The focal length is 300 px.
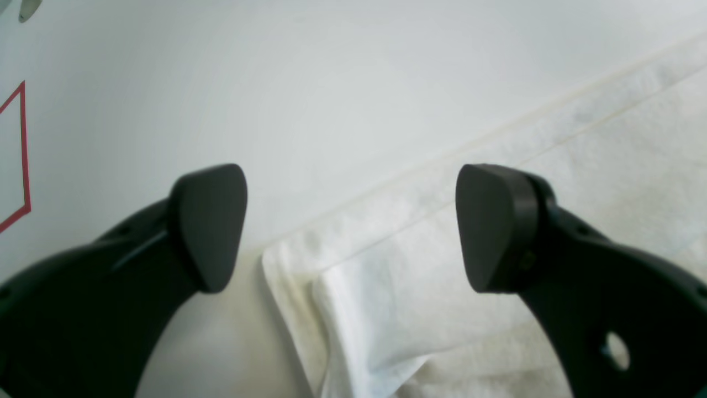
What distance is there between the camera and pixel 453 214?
18.7cm

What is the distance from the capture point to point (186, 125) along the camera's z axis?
26.5 centimetres

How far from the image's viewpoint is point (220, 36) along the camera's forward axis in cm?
27.2

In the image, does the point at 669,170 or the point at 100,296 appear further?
the point at 669,170

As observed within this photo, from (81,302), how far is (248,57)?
0.845 feet

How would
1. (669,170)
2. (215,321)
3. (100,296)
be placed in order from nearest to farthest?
(100,296) < (669,170) < (215,321)

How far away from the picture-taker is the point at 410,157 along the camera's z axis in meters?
0.20

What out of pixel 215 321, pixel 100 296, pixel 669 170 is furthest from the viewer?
pixel 215 321

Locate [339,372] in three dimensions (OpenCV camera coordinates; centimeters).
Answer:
(-1.1, 9.4, 16.5)

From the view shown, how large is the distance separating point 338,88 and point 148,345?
20.5 centimetres

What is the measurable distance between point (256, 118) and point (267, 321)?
0.16 metres

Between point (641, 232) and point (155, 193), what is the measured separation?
34.4 centimetres

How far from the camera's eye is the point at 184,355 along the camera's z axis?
22.1 cm

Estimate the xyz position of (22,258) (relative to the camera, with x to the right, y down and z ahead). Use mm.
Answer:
(-318, 53, 276)

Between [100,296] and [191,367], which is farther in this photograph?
[191,367]

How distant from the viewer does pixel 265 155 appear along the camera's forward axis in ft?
0.78

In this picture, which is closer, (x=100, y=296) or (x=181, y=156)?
(x=100, y=296)

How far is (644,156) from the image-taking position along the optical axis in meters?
0.16

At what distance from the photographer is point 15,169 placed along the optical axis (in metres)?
0.31

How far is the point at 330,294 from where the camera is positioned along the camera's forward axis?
0.18 meters

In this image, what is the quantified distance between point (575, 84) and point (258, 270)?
241 mm

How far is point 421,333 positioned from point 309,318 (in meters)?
0.07

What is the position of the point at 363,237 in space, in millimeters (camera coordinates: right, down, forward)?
(2, 23, 192)
